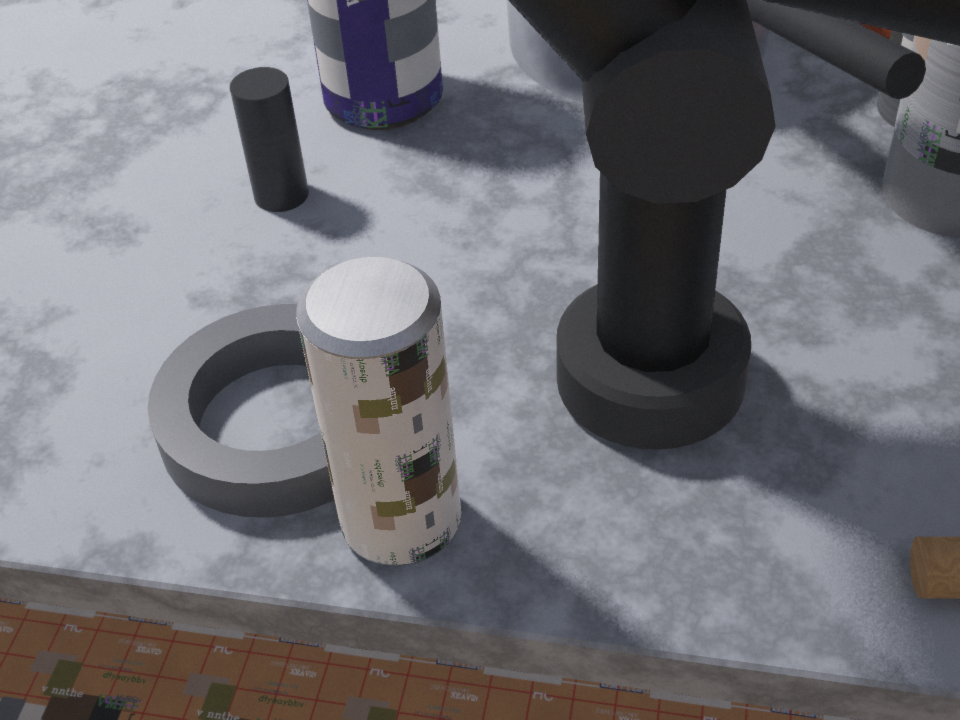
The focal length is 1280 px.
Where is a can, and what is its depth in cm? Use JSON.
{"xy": [383, 406], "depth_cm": 46.9}
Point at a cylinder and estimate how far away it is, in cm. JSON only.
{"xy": [270, 138], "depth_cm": 68.2}
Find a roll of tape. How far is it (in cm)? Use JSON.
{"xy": [218, 464], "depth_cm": 55.8}
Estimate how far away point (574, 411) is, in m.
0.590
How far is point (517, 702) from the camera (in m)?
1.209
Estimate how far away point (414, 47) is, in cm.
73.1
